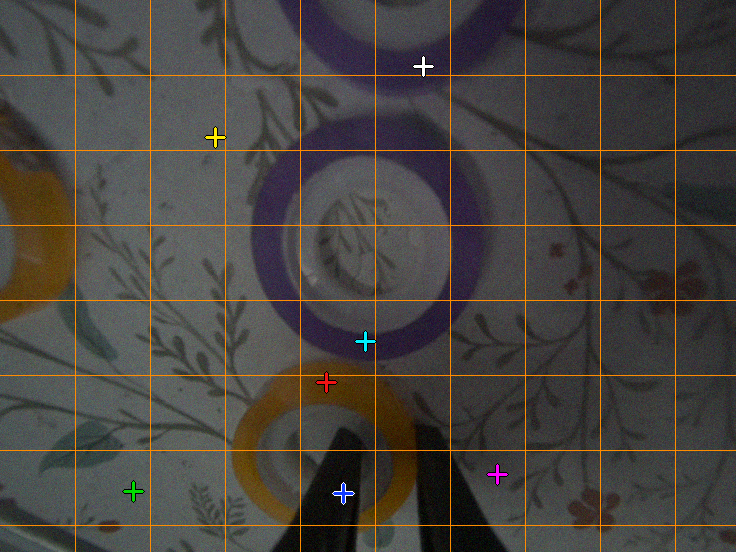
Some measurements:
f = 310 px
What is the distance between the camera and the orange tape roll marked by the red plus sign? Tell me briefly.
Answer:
Roughly 3.4 inches.
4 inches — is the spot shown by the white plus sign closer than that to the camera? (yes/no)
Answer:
Yes
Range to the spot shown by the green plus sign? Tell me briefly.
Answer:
About 4.5 inches from the camera.
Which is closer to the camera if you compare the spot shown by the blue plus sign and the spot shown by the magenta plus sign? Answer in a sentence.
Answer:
The closer one is the spot shown by the blue plus sign.
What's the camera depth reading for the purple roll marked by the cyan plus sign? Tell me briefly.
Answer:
3.2 inches from the camera.
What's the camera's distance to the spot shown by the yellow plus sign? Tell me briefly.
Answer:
Looks like 3.0 inches.
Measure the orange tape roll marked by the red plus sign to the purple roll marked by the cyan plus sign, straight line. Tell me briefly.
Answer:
About 0.6 inches apart.
